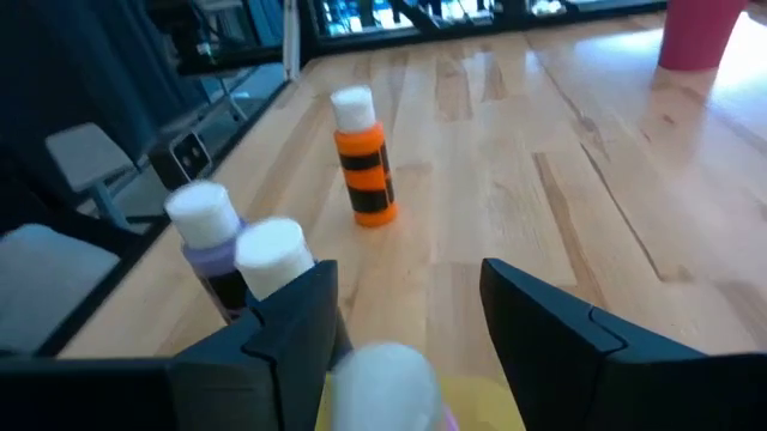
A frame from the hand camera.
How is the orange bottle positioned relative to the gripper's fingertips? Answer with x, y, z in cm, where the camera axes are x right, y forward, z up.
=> -2.3, 14.6, 6.6
